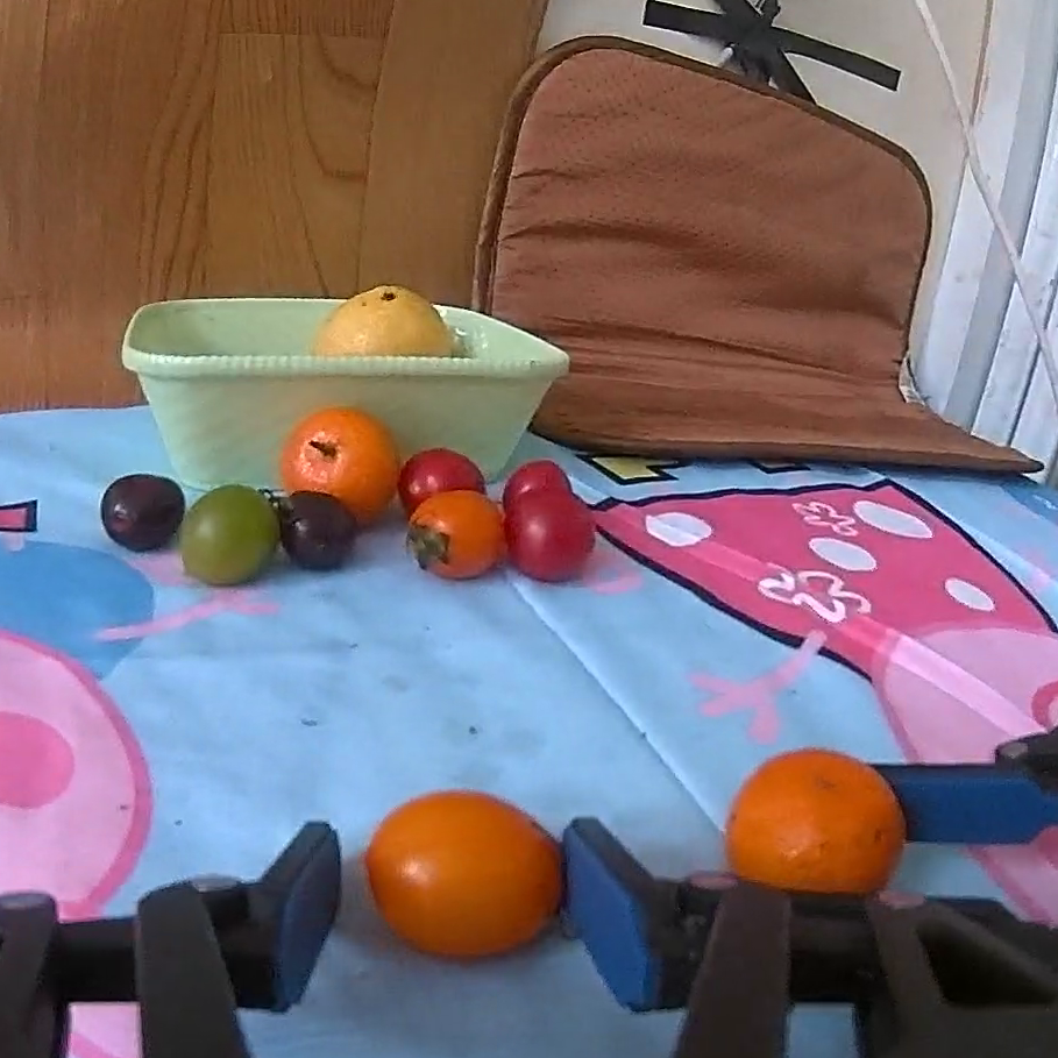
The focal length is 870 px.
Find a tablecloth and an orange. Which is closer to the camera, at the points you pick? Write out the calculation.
Tablecloth: at (442, 681), depth: about 22.3 cm
Orange: at (466, 873), depth: about 14.2 cm
Comparison: 14.2 < 22.3
Answer: orange
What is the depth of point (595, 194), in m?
0.460
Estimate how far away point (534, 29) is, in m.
0.395
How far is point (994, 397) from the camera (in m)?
0.610
